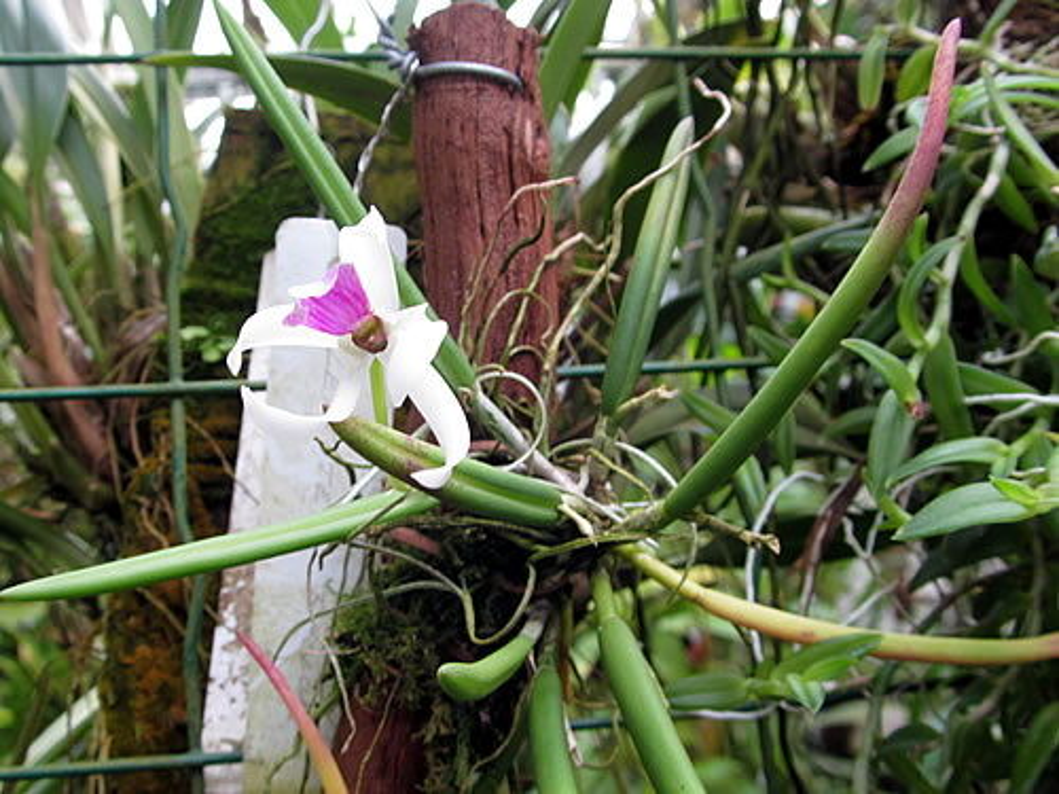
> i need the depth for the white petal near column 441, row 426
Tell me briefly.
About 22.6 centimeters from the camera.
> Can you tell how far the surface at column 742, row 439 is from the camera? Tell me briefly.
25.8 centimeters or so.
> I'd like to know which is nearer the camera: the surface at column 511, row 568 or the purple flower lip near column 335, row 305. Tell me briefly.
Going with the purple flower lip near column 335, row 305.
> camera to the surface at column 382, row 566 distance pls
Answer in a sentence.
I'd say 32.5 centimeters.
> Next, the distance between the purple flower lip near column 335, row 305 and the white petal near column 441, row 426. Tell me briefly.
Somewhere around 3.1 centimeters.
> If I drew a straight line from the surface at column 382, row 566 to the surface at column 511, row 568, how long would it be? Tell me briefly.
About 3.6 centimeters, straight-line.
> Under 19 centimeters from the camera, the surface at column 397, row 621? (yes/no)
No
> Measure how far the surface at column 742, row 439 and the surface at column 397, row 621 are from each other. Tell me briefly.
Just about 10.7 centimeters.
